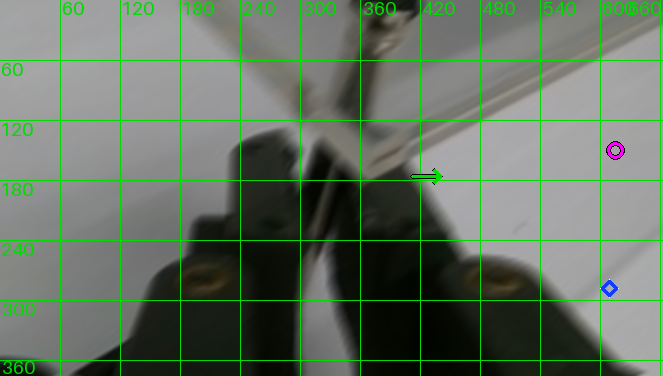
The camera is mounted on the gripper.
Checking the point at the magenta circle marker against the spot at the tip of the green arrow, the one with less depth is the spot at the tip of the green arrow.
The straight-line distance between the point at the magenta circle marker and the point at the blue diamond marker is 45 mm.
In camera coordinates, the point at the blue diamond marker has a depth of 153 mm.
